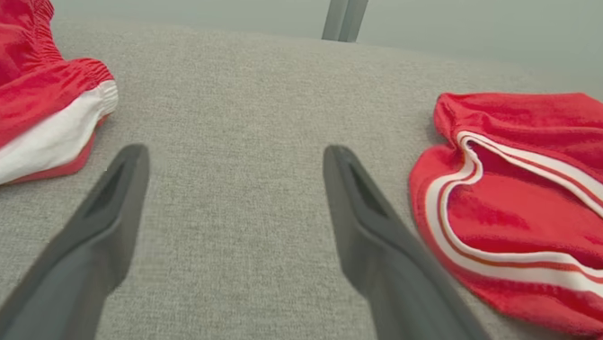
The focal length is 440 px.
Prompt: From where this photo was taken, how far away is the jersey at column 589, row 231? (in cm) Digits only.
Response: 24.7

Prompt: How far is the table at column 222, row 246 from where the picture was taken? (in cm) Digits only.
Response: 21.6

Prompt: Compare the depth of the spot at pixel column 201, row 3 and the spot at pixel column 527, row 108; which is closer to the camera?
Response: spot at pixel column 527, row 108

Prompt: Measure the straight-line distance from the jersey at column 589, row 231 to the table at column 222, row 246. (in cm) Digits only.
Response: 18.4

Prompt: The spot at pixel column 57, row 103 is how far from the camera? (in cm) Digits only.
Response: 21.6

